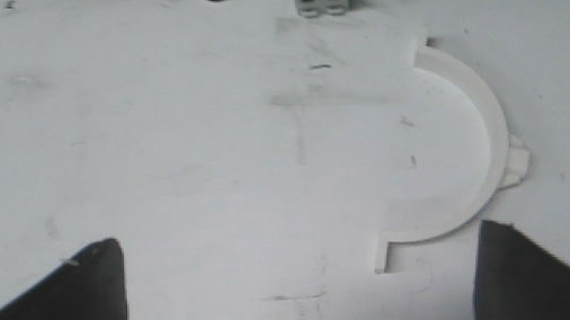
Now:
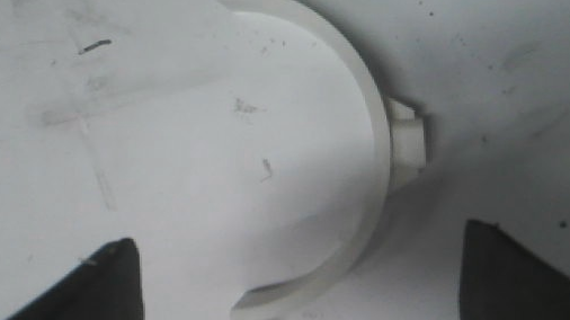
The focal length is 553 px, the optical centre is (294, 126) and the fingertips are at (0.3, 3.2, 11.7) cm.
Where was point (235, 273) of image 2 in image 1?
[376, 220]
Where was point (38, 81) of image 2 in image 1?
[277, 78]
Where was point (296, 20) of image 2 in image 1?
[456, 79]
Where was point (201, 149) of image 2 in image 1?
[371, 140]
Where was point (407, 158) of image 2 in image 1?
[515, 168]
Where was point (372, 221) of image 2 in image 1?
[479, 203]
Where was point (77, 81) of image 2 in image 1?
[302, 84]
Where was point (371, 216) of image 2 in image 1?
[479, 201]
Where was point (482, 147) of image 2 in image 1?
[560, 179]
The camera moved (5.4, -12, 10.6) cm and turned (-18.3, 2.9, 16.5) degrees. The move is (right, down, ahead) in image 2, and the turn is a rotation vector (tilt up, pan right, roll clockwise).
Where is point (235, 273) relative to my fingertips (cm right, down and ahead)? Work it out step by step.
Match in image 1: (376, 220)
Lens distortion: small
Without the rotation = (376, 220) rotated by (18.3, -2.9, -16.5) degrees = (346, 21)
Disparity in y = 21 − 273 = -252 px
Pixels from centre = 21 − 126 = -105 px
Depth = (focal length × move down − pixels from centre × move ahead) ÷ disparity = (553 × (-12) − (-105) × 10.6) ÷ (-252) = (-6636 − (-1113)) ÷ (-252) = -5523 ÷ (-252) = 21.9 cm
Right of the camera = (x − centre x) × depth ÷ focal length = (235 − 294) × 21.9 ÷ 553 = -2.3 cm
Down from the camera = (y − centre y) × depth ÷ focal length = (273 − 126) × 21.9 ÷ 553 = 5.8 cm
From the fingertips = (right, down, depth) − fingertips = (-2.3, 5.8, 21.9) − (0.3, 3.2, 11.7) = (-2.6, 2.6, 10.2) cm
Would the fingertips close on that exact spot? no
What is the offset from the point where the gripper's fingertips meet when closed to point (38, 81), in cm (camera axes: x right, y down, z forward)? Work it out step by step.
Match in image 1: (277, 78)
Lens distortion: small
Without the rotation = (277, 78) rotated by (18.3, -2.9, -16.5) degrees = (206, -98)
Disparity in y = -98 − 81 = -179 px
Pixels from centre = -98 − 126 = -224 px
Depth = (focal length × move down − pixels from centre × move ahead) ÷ disparity = (553 × (-12) − (-224) × 10.6) ÷ (-179) = (-6636 − (-2374.4)) ÷ (-179) = -4261.6 ÷ (-179) = 23.8 cm
Right of the camera = (x − centre x) × depth ÷ focal length = (38 − 294) × 23.8 ÷ 553 = -11.0 cm
Down from the camera = (y − centre y) × depth ÷ focal length = (81 − 126) × 23.8 ÷ 553 = -1.9 cm
From the fingertips = (right, down, depth) − fingertips = (-11.0, -1.9, 23.8) − (0.3, 3.2, 11.7) = (-11.3, -5.1, 12.1) cm
Would the fingertips close on that exact spot? no
